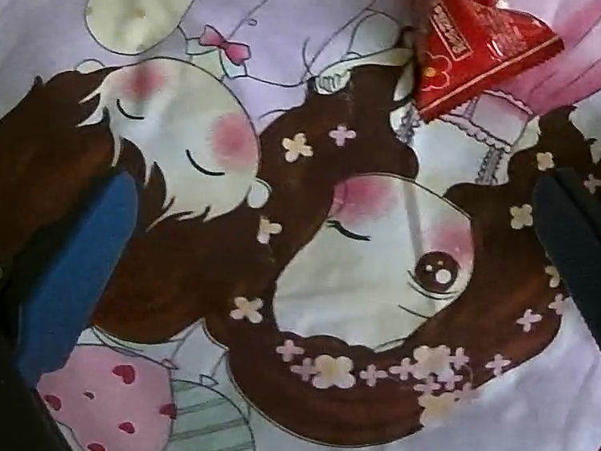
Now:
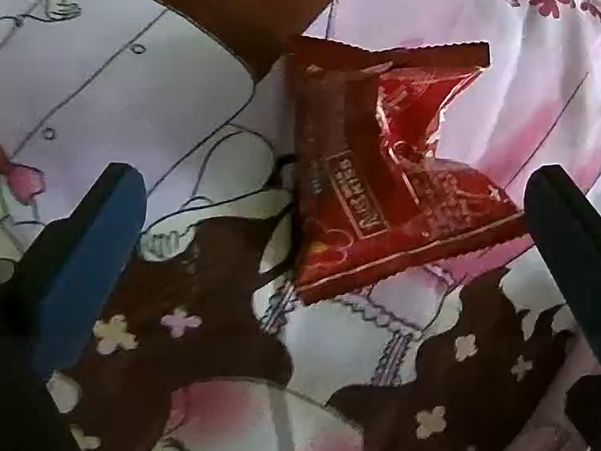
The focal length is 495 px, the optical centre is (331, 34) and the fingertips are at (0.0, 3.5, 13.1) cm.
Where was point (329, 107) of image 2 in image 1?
out of view
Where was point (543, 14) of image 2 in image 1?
out of view
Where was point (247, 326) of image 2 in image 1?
[387, 136]
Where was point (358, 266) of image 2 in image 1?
[458, 87]
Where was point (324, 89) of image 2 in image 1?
out of view
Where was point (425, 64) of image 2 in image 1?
out of view
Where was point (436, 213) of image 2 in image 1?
[499, 37]
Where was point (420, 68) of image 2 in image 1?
out of view
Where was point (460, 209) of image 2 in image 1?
[515, 33]
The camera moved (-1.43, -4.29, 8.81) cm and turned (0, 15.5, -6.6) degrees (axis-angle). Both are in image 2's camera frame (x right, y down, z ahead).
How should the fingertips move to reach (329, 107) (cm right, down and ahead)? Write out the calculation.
Same point in image 1: out of view, so can't triangulate
Depth: about 13.5 cm
Right of the camera = (x - centre x) * depth / focal length = (329 - 331) * 13.5 / 495 = -0.1 cm
Down from the camera = (y - centre y) * depth / focal length = (107 - 34) * 13.5 / 495 = 2.0 cm
From the fingertips = (right, down, depth) - fingertips = (-0.1, 2.0, 13.5) - (0.0, 3.5, 13.1) = (-0.1, -1.5, 0.4) cm
Between the fingers? maybe
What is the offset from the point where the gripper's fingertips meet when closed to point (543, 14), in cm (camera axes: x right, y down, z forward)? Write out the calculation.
Same point in image 1: out of view, so can't triangulate
Depth: about 24.8 cm
Right of the camera: about 11.4 cm
Down from the camera: about -1.1 cm
From the fingertips = (right, down, depth) - fingertips = (11.4, -1.1, 24.8) - (0.0, 3.5, 13.1) = (11.4, -4.6, 11.7) cm
Between the fingers? no
